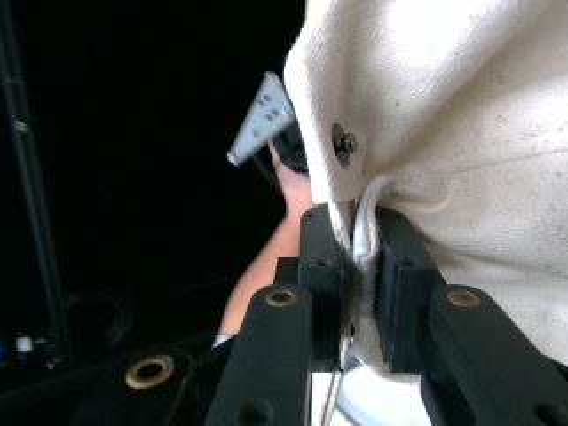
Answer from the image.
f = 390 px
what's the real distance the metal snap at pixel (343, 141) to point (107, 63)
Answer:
Approximately 1002 mm.
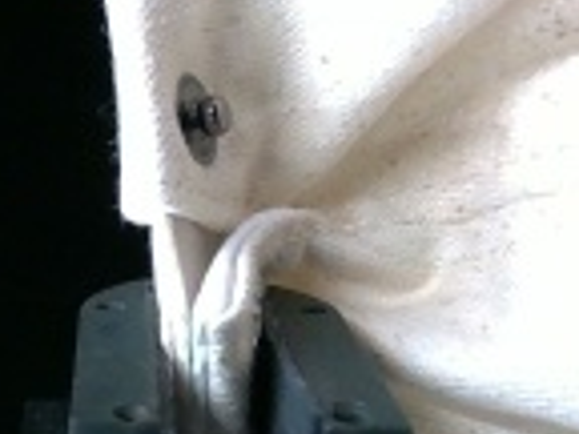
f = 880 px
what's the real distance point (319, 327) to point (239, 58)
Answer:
Approximately 30 mm.
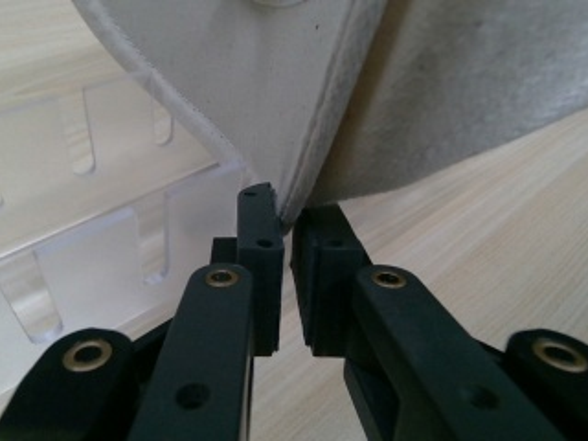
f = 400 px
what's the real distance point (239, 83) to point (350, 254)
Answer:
Approximately 64 mm.
